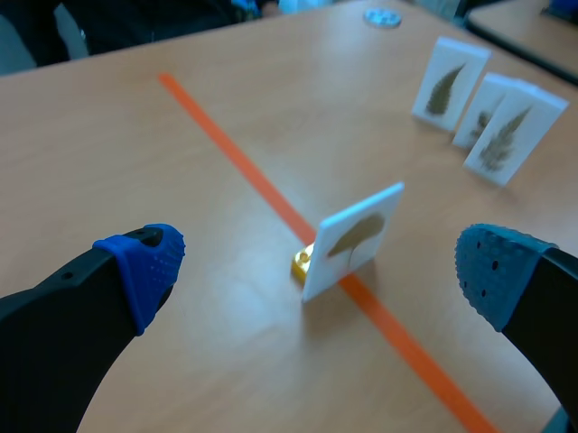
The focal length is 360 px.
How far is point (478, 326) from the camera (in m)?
0.314
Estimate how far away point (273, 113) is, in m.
0.475
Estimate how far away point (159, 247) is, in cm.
9.7
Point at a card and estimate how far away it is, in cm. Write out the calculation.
Position in the image: (456, 63)
Endpoints: (426, 70), (471, 91)
Span in the image = √((471 - 426)² + (91 - 70)²) = 50 px
Real span ≈ 6.3 cm
Depth = focal length × real span / span in the image = 360 × 6.3 / 50 = 45.4 cm
